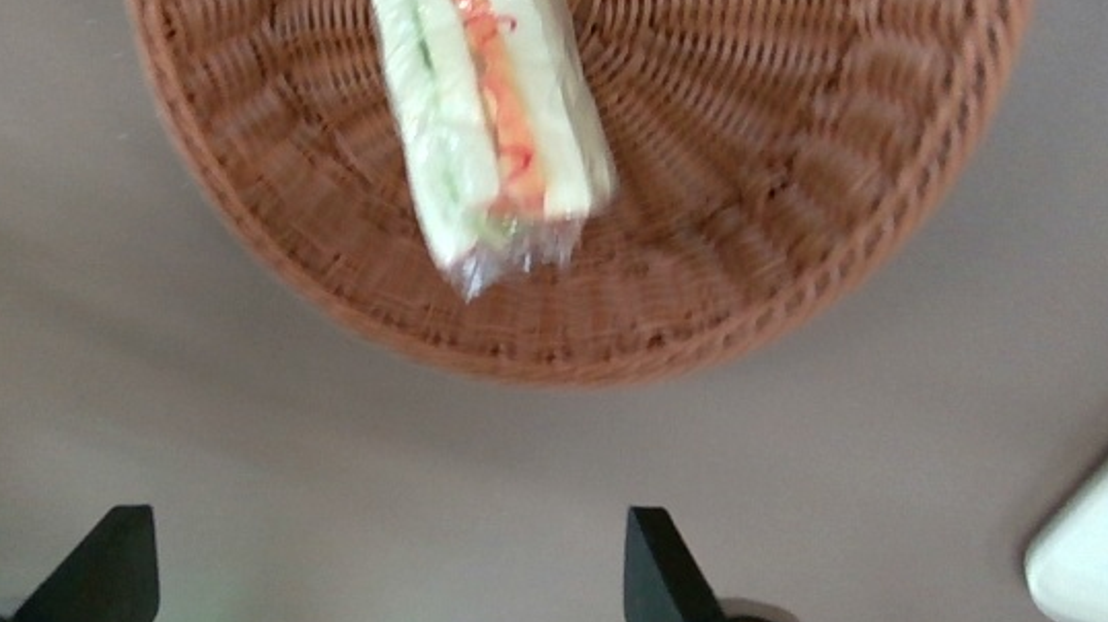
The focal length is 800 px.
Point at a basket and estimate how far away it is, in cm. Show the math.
Position in the image: (781, 66)
Edge pixels: (149, 71), (1008, 71)
Size in pixels = 1008 - 149 = 859 px
Physical size: about 29.0 cm
Depth = focal length * physical size / size in pixels = 800 * 29.0 / 859 = 27.0 cm
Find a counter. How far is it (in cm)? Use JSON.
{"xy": [412, 460], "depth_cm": 43.4}
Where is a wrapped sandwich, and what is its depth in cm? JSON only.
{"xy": [482, 46], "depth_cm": 23.2}
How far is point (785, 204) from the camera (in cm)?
30.3
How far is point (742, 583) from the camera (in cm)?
43.4
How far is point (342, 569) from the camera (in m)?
0.485
